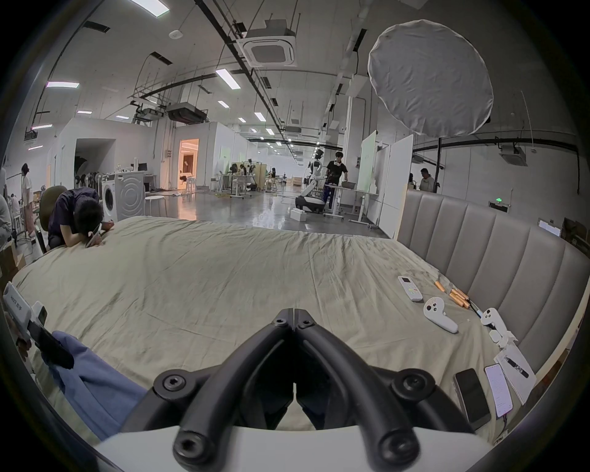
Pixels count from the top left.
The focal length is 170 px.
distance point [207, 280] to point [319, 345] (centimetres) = 47
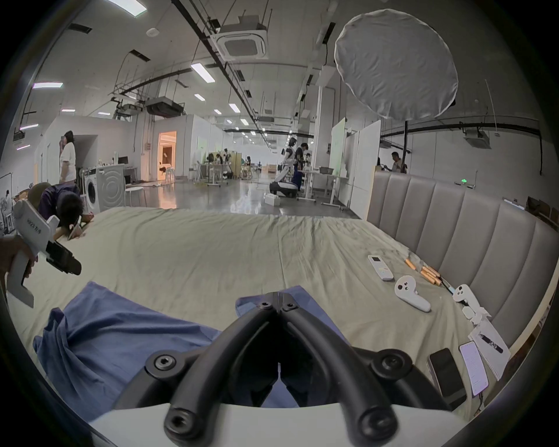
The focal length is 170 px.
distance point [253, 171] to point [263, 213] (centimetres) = 444
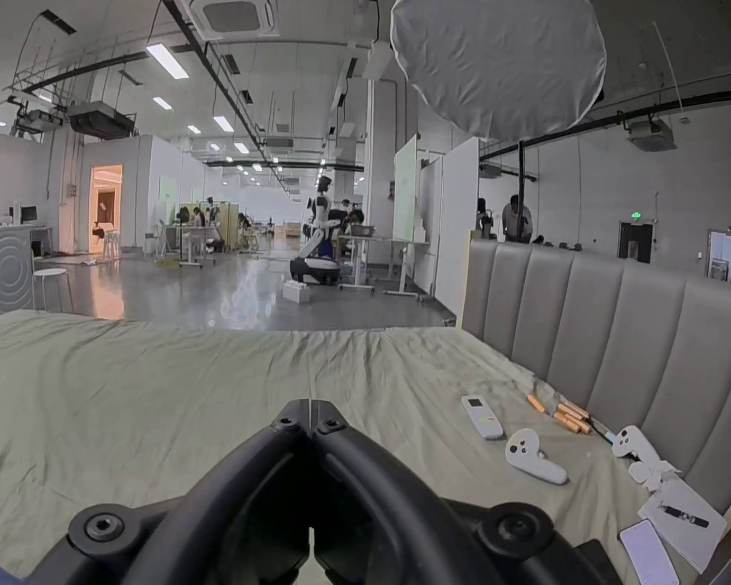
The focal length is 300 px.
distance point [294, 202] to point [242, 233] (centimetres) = 142
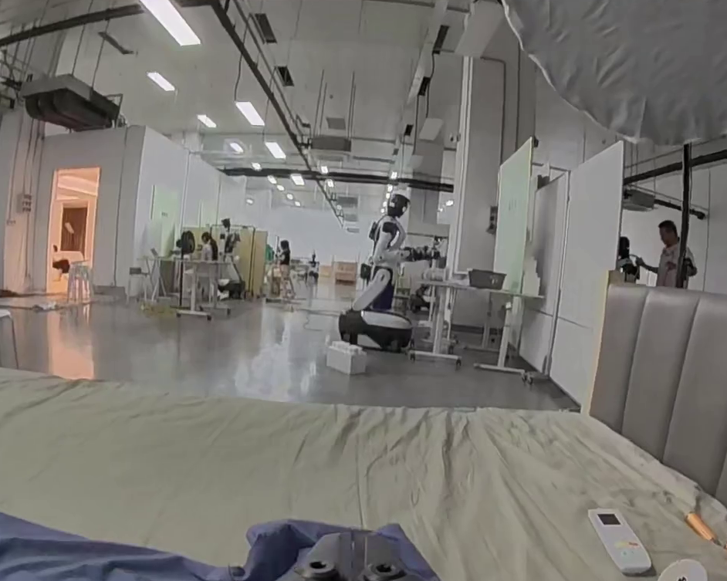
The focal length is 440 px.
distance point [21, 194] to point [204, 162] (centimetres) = 335
